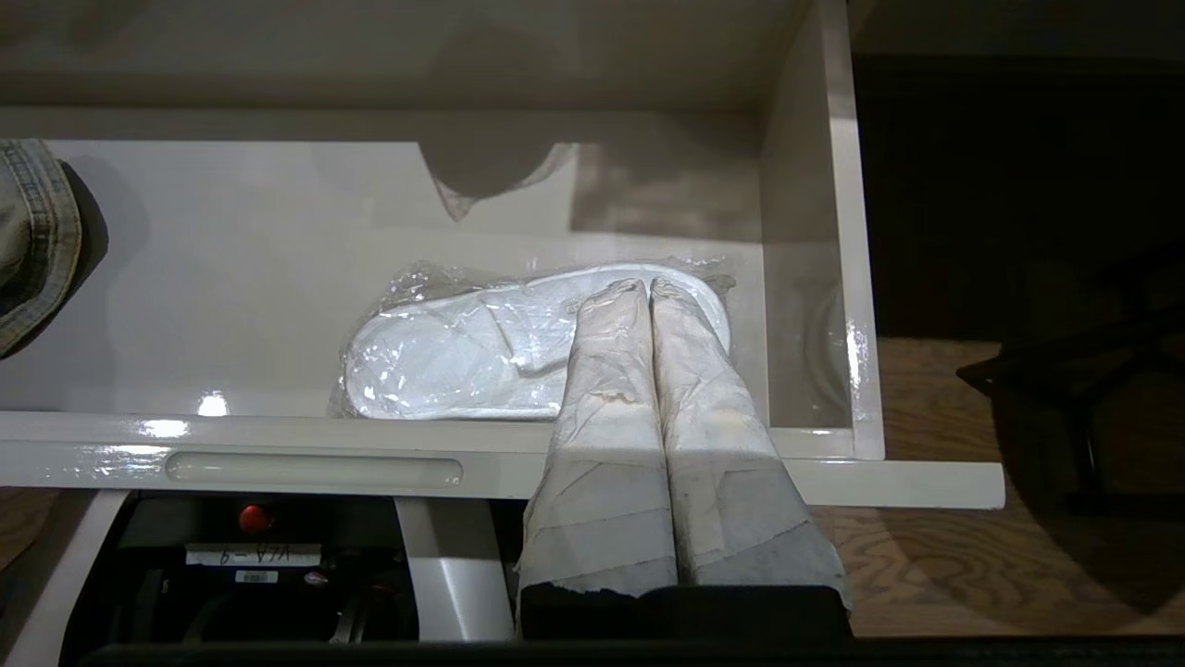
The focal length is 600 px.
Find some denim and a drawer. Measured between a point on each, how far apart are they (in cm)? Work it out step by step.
Denim: at (39, 209), depth: about 39.6 cm
Drawer: at (516, 140), depth: about 46.1 cm
Difference across the image: about 32.2 cm
Depth difference = 46.1 - 39.6 = 6.5 cm
Distance = sqrt(difference across the image^2 + depth difference^2) = sqrt(32.2^2 + 6.5^2) = 32.8 cm
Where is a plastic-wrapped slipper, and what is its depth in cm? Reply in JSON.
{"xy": [458, 358], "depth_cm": 38.7}
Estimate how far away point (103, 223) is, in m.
0.446
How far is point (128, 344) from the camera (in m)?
0.428
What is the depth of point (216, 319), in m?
0.431
